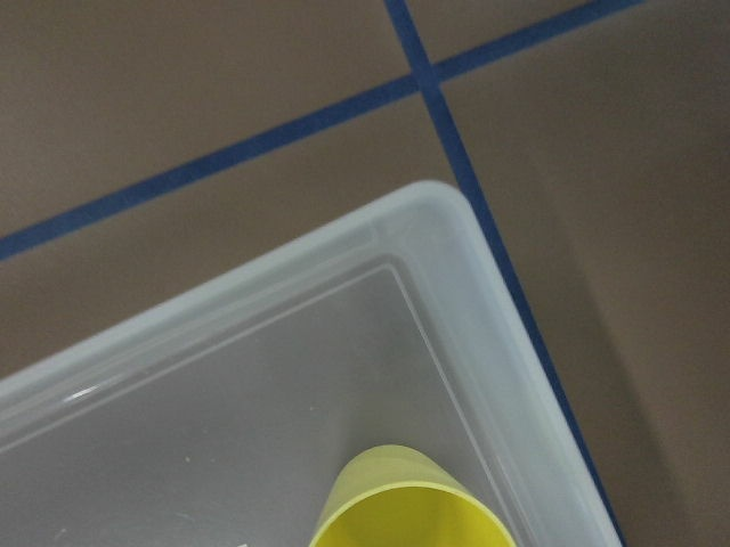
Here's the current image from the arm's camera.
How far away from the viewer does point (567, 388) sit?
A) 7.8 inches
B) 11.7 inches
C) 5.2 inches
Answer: B)
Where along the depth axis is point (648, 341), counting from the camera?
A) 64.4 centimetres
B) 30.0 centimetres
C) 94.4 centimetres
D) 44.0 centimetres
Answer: B)
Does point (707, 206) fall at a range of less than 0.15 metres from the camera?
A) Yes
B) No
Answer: B)
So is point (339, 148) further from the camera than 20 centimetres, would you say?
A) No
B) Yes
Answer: B)
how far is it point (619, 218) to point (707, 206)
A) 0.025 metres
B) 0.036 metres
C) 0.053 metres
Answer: C)
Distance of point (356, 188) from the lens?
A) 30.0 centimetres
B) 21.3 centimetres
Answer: A)
